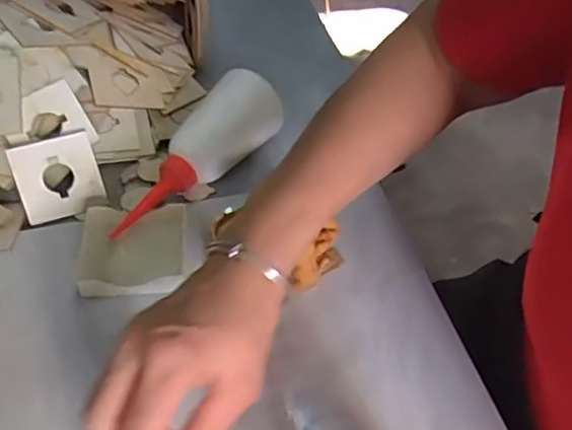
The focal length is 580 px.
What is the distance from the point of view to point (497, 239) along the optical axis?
1331 millimetres

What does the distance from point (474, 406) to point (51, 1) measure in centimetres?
47.6

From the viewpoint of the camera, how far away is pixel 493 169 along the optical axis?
1304 millimetres

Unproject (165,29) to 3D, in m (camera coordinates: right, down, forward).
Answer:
(-0.113, -0.174, 0.542)

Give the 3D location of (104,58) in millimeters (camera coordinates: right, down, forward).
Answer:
(-159, -138, 508)

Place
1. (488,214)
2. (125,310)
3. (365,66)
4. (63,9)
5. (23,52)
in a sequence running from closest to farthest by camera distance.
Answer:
1. (365,66)
2. (125,310)
3. (23,52)
4. (63,9)
5. (488,214)

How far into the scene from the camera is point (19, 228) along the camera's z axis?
0.451 m

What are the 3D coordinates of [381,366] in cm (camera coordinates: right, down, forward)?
(6.3, 10.0, 38.2)

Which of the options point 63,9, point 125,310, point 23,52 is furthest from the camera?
point 63,9

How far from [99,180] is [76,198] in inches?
0.99

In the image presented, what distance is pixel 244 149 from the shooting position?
0.478 meters

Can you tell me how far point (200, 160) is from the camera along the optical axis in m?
0.463

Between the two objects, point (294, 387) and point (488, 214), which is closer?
point (294, 387)

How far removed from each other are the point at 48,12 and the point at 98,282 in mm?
255

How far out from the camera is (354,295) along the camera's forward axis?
41.9 cm

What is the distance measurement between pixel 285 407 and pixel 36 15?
0.380 m

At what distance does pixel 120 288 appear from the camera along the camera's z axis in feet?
1.323

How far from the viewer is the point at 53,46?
47.4cm

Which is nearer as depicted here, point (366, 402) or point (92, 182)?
point (366, 402)

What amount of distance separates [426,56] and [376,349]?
193mm

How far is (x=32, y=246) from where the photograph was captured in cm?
44.1

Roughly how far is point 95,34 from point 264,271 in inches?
12.28

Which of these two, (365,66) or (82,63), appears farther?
(82,63)
